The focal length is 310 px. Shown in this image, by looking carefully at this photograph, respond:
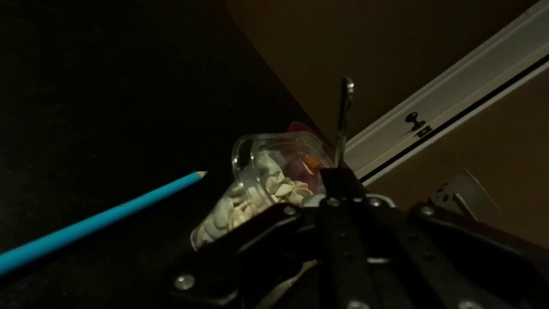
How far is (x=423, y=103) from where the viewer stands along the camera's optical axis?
1.526 meters

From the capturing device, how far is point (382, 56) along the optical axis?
1.450 m

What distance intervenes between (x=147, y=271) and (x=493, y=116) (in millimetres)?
1370

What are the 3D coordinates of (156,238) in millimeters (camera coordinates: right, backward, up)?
(-62, -162, -43)

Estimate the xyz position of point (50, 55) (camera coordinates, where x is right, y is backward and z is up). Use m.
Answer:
(-0.129, -0.180, 0.057)

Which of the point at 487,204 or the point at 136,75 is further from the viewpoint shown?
the point at 487,204

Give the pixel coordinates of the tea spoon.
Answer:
[344, 116]

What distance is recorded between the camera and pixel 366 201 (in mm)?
129

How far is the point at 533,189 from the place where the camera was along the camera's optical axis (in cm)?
99.1

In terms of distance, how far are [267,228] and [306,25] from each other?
128.9 cm

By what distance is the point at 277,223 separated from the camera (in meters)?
0.111

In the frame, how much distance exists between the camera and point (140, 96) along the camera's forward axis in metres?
0.225

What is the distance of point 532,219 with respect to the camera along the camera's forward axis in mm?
961

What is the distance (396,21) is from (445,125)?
492mm

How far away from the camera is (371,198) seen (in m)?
0.132

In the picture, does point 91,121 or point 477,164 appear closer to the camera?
point 91,121

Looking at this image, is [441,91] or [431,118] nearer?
[431,118]

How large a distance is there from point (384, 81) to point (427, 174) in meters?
0.525
